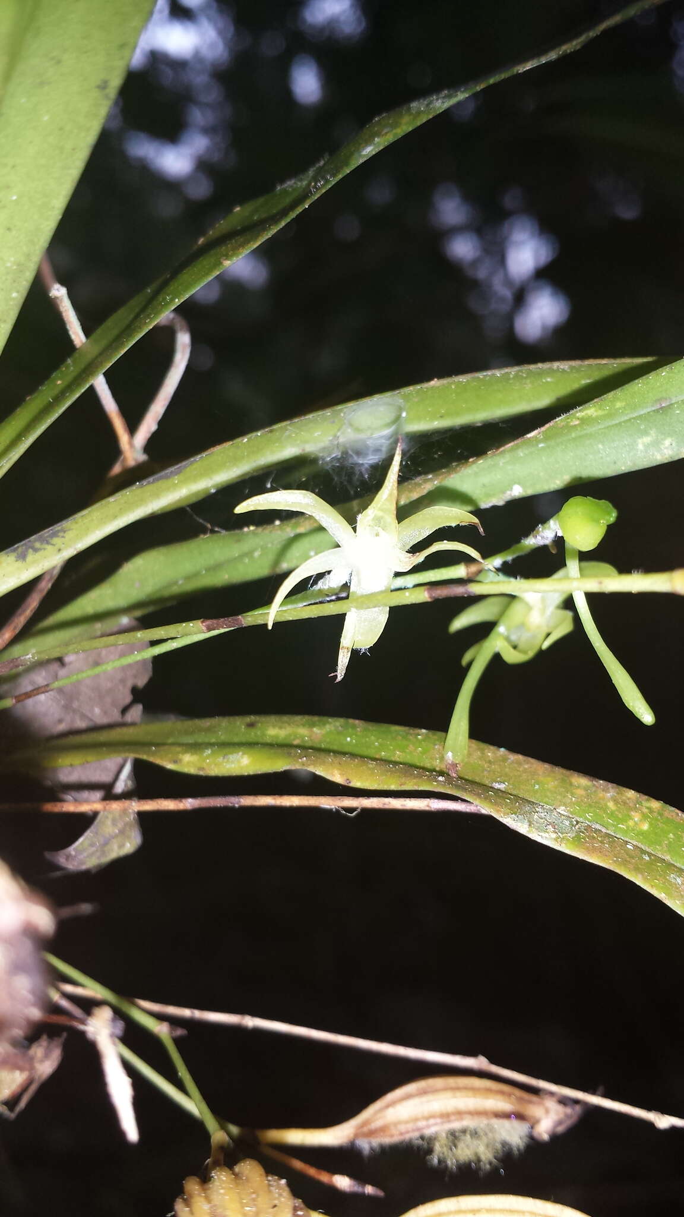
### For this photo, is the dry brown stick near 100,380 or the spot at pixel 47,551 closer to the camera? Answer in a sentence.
Comparing the dry brown stick near 100,380 and the spot at pixel 47,551, the smaller distance from the camera belongs to the spot at pixel 47,551.

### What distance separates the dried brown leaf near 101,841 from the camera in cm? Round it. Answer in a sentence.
Relative to the camera, the dried brown leaf near 101,841 sits at a depth of 16 cm.

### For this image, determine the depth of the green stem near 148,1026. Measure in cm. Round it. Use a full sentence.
The distance between the camera and the green stem near 148,1026 comes out to 15 cm.

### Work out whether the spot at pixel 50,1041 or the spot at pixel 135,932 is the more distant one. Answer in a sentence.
Between the spot at pixel 50,1041 and the spot at pixel 135,932, the one lying at greater depth is the spot at pixel 135,932.

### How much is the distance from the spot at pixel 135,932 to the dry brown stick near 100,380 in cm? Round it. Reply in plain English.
Straight-line distance, the spot at pixel 135,932 to the dry brown stick near 100,380: 12 cm.

